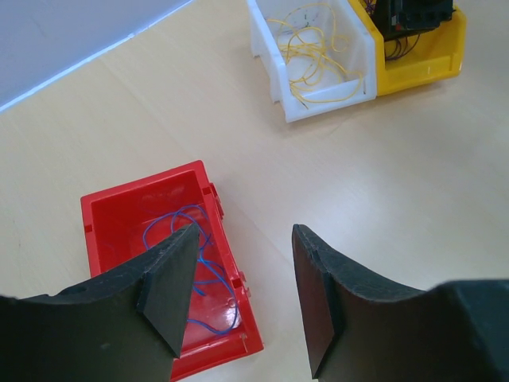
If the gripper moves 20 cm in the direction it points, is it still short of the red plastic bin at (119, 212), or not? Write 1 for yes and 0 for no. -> 0
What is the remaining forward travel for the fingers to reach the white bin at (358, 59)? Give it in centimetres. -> 29.0 cm.
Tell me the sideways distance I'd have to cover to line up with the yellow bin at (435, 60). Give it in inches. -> 9.1 in right.
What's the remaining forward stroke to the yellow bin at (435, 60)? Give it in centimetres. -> 29.3 cm.
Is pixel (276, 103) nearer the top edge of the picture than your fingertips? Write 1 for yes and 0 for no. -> 1.
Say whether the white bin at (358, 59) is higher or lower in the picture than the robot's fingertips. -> Higher.
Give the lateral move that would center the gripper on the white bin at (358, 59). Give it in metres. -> 0.133 m right.
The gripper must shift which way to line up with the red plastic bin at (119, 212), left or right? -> Left.
